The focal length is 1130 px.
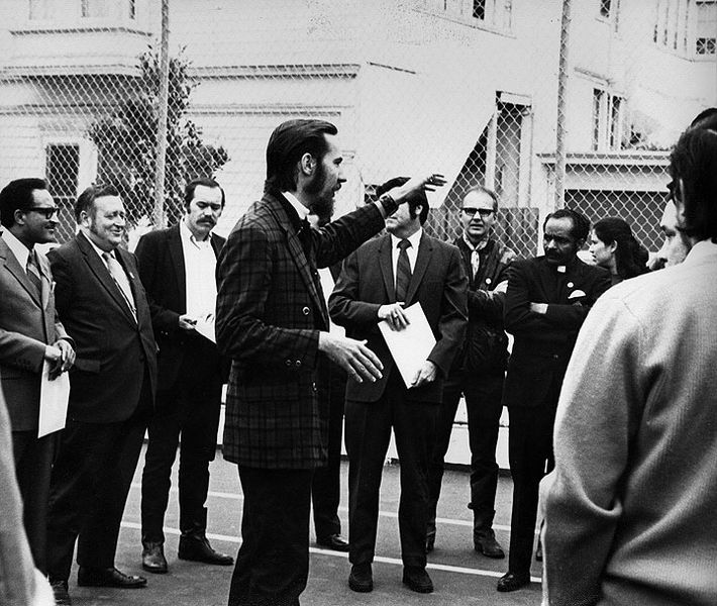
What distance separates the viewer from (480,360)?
6527 millimetres

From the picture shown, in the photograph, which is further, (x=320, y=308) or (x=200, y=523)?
(x=200, y=523)

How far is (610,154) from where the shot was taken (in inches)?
336

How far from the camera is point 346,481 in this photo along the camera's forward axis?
893 centimetres

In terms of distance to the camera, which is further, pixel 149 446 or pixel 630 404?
pixel 149 446

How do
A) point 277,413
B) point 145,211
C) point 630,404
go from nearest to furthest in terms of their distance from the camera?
1. point 630,404
2. point 277,413
3. point 145,211

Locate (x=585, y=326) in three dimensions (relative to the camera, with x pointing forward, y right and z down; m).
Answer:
(2.25, 0.45, 0.05)

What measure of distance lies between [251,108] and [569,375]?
8.91 meters

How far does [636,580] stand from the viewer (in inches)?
84.7

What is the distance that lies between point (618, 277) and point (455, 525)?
82.4 inches

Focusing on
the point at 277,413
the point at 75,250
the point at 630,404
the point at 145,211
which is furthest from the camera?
the point at 145,211

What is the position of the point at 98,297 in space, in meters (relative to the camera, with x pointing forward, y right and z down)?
(5.50, -1.26, -0.03)

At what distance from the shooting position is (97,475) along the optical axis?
18.0 feet

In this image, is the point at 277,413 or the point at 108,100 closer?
the point at 277,413

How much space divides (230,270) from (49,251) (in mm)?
1915

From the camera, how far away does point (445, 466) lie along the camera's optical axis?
9.22 meters

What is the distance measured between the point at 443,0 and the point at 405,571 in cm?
610

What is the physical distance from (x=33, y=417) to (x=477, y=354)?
2.63 meters

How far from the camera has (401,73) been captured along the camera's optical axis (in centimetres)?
1016

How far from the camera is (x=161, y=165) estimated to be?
9617mm

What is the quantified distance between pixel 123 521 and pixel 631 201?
420 cm

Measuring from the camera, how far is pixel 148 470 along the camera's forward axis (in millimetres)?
6121

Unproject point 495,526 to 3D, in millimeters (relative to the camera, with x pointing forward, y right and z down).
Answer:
(7262, 878, 1436)
